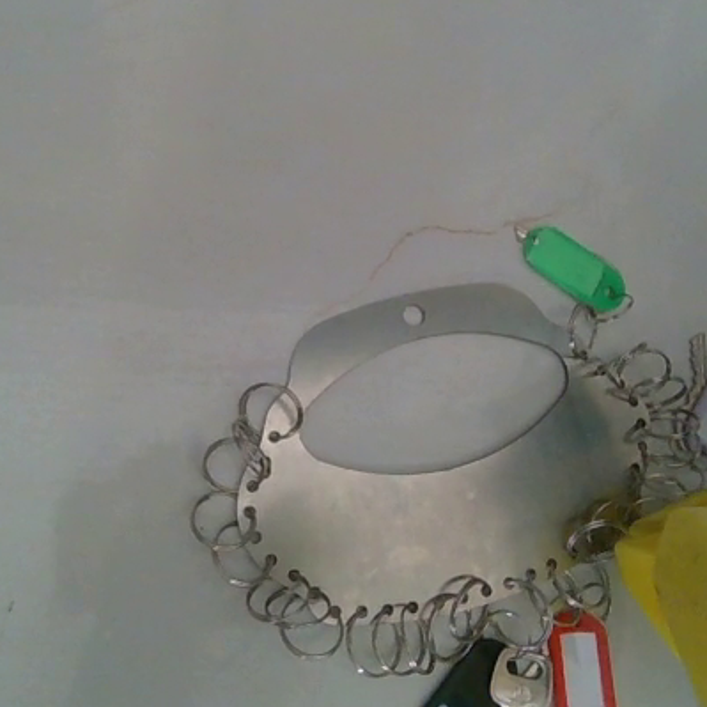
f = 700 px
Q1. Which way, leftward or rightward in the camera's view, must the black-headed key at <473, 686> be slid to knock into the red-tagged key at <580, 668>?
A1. Rightward.

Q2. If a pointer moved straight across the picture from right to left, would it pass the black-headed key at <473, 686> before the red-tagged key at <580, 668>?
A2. No.

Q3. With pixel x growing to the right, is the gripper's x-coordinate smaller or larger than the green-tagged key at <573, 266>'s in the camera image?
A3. Smaller.

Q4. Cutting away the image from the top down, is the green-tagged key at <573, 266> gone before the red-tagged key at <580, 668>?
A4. Yes.

